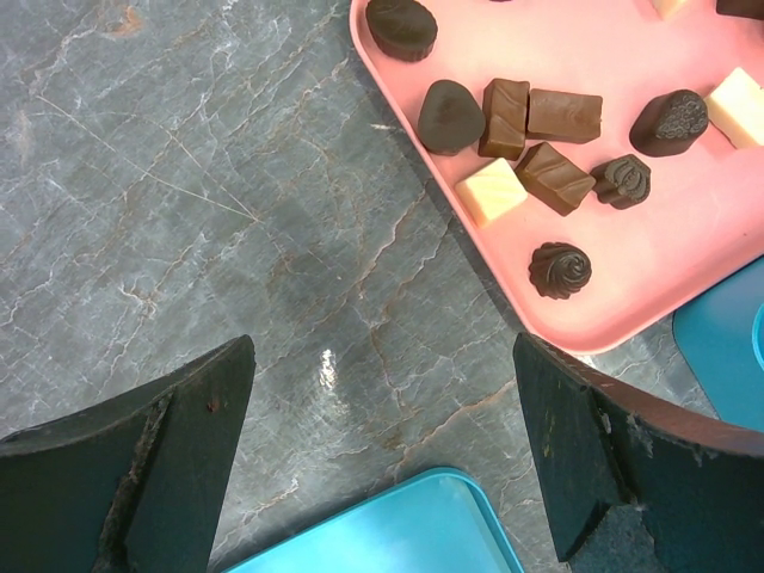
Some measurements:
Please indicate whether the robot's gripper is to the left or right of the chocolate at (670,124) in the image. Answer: Left.
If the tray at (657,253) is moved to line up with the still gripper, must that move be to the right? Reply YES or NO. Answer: NO.
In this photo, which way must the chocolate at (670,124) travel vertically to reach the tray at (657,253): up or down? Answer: Down.
